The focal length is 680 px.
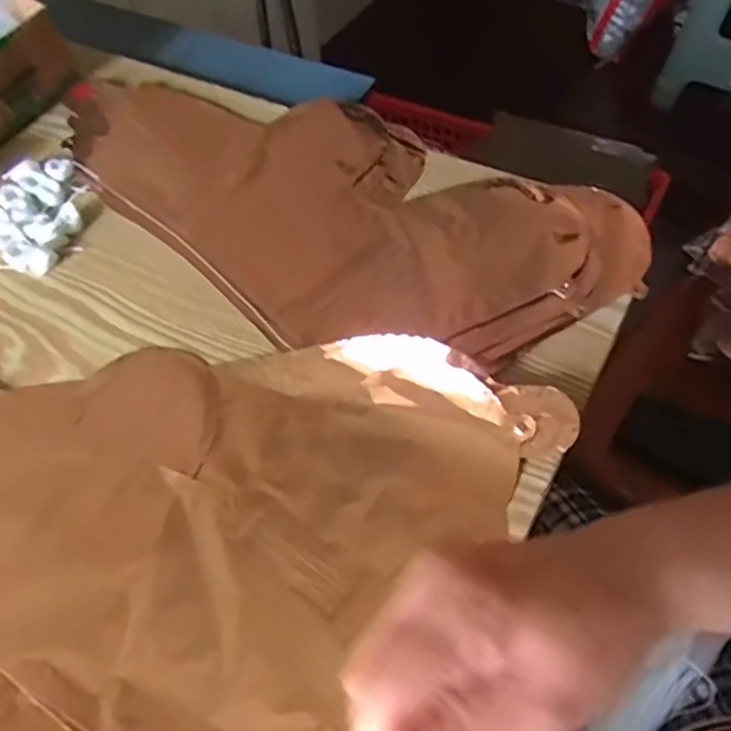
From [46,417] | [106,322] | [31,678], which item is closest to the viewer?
[31,678]

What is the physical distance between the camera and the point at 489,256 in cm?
48.1

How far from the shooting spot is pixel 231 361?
1.454 ft

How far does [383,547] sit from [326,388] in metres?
0.105

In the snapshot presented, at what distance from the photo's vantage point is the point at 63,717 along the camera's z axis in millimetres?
330

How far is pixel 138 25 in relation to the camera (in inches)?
28.15

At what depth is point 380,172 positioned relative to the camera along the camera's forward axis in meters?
0.534

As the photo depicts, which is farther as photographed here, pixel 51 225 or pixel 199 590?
pixel 51 225

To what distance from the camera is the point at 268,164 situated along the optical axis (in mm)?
558

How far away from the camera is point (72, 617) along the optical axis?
0.360 meters

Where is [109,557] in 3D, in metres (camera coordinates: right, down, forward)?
(-0.142, 0.106, 0.378)

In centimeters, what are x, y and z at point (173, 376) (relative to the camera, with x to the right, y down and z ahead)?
(-12.3, 0.7, 43.7)

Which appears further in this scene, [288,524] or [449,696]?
[288,524]

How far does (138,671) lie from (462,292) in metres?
0.299

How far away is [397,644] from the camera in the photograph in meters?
0.208

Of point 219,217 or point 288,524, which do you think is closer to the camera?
point 288,524

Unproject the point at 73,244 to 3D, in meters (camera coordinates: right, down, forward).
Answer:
(-0.222, -0.092, 0.519)

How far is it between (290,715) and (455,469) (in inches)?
5.83

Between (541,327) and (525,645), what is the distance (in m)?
0.264

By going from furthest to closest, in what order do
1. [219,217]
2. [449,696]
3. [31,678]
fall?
[219,217], [31,678], [449,696]

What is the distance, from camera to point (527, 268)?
18.59 inches

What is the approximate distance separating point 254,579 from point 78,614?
9.4 cm

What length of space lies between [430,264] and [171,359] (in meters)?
0.191
